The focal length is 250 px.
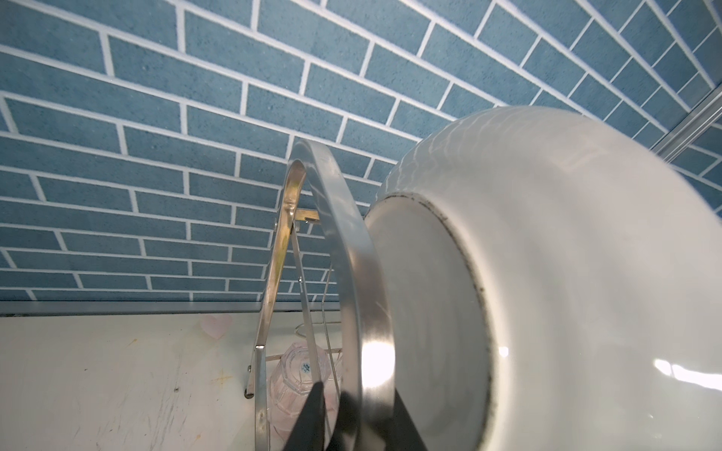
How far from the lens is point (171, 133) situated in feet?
0.99

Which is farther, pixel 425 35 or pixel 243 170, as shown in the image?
pixel 243 170

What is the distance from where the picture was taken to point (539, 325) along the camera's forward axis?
73 millimetres

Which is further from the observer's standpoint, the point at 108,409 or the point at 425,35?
the point at 108,409

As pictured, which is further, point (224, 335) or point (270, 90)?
point (224, 335)

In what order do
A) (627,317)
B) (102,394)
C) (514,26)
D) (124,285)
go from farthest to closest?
(124,285), (102,394), (514,26), (627,317)

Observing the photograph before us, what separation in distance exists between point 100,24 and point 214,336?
0.41 metres

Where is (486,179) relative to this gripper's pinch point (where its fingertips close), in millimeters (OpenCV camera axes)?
(52, -74, 2)

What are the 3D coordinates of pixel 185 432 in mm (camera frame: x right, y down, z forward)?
(-231, 240, 351)

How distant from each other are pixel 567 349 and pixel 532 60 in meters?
0.44

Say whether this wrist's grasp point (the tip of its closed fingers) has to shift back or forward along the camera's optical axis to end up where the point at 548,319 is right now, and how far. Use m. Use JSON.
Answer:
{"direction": "back", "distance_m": 0.022}

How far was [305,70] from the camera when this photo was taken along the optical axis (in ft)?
0.96

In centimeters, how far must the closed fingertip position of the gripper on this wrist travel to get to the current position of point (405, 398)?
3.6

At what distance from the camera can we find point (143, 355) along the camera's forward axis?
395 millimetres

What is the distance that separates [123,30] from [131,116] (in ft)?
0.25

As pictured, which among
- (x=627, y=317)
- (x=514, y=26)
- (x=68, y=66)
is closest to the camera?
(x=627, y=317)

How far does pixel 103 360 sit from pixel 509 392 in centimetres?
52.2

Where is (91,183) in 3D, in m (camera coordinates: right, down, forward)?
(-0.324, -0.075, 0.316)

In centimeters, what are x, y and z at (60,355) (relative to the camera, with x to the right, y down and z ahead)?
(-41.5, 14.3, 35.9)

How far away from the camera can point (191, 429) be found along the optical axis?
1.164 ft

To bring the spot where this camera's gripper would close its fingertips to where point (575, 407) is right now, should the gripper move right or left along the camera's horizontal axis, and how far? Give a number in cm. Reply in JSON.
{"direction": "right", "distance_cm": 6.1}

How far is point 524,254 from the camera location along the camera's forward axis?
0.08 m

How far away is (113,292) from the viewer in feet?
1.44

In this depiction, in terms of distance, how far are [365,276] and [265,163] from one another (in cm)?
32.7

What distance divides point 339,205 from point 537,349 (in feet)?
0.24

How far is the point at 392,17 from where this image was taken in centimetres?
28.2

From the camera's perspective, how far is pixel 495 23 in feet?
1.02
